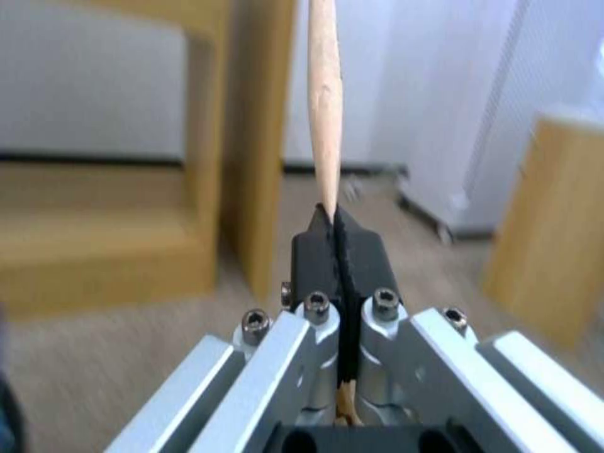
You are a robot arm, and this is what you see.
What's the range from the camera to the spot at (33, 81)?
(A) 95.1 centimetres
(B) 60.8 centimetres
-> A
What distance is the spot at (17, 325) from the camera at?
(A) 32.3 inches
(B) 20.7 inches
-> B
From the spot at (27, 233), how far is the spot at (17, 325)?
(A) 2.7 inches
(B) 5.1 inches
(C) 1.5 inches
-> B
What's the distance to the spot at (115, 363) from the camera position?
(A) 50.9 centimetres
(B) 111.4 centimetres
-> A
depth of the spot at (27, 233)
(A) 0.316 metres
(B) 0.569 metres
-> B
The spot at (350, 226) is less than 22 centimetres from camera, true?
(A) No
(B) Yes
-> B
